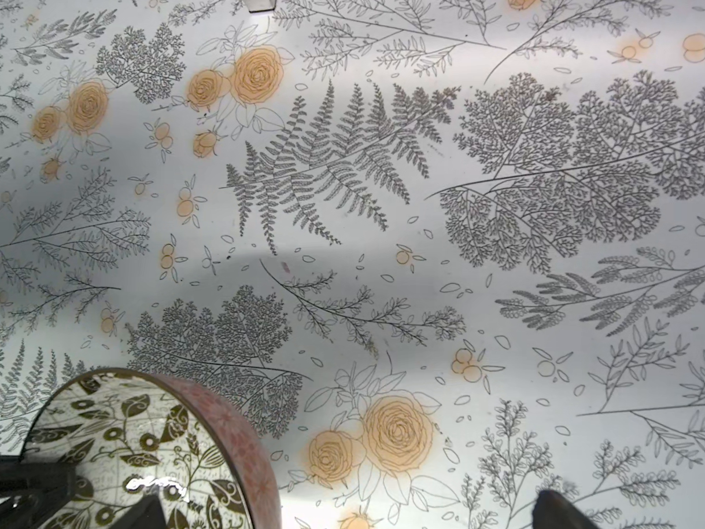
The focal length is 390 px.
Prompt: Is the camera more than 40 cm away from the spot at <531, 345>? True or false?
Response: False

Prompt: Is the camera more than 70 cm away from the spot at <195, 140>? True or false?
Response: False

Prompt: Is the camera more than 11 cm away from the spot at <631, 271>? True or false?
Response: True

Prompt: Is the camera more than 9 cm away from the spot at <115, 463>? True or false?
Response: True

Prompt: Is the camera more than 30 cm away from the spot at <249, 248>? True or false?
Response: False

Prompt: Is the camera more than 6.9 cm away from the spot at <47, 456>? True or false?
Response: True

